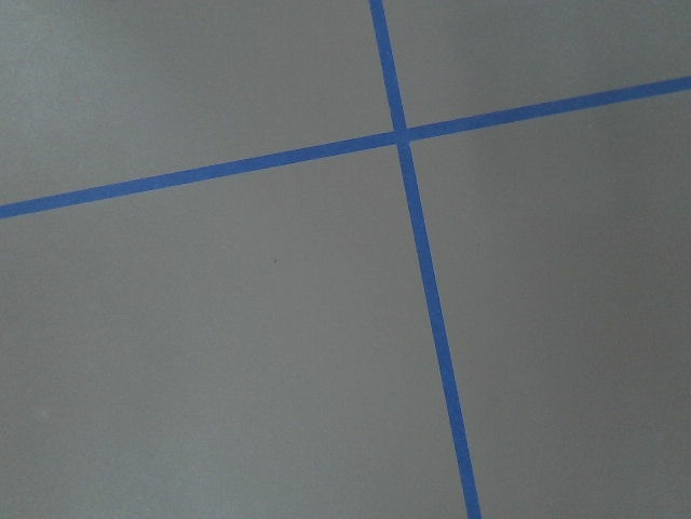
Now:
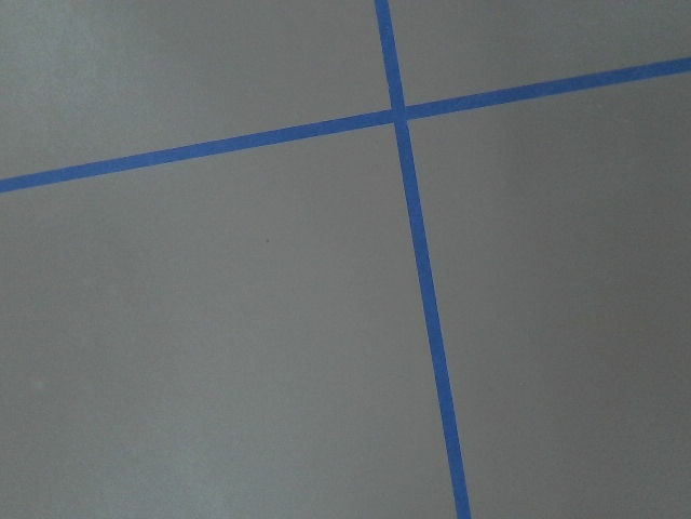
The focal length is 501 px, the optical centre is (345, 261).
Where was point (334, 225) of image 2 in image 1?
[340, 243]
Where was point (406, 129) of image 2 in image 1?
[408, 149]
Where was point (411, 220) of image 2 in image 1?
[416, 236]
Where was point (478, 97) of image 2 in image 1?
[475, 119]
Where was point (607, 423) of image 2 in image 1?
[607, 425]
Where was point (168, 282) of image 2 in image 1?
[177, 305]
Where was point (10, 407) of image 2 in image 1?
[13, 437]
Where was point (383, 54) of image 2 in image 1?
[384, 78]
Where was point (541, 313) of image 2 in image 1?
[542, 322]
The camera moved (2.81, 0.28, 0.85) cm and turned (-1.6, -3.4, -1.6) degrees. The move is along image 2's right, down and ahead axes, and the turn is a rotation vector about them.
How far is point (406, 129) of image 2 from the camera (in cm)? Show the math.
In image 1: (408, 149)
Lens distortion: small
With the camera's turn undone = (408, 149) rotated by (1.6, 3.4, 1.6) degrees = (442, 135)
Shift in x = 442 - 406 = 36 px
Pixels from centre = 442 - 345 = 97 px
Depth = (focal length * move right - pixels from centre * move ahead) / shift = (501 * 2.81 - 97 * 0.85) / 36 = (1407.81 - 82.45) / 36 = 1325.36 / 36 = 36.8 cm
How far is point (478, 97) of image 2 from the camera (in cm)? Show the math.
In image 1: (475, 119)
Lens distortion: small
With the camera's turn undone = (475, 119) rotated by (1.6, 3.4, 1.6) degrees = (513, 105)
Shift in x = 513 - 478 = 35 px
Pixels from centre = 513 - 345 = 168 px
Depth = (focal length * move right - pixels from centre * move ahead) / shift = (501 * 2.81 - 168 * 0.85) / 35 = (1407.81 - 142.8) / 35 = 1265.01 / 35 = 36.1 cm
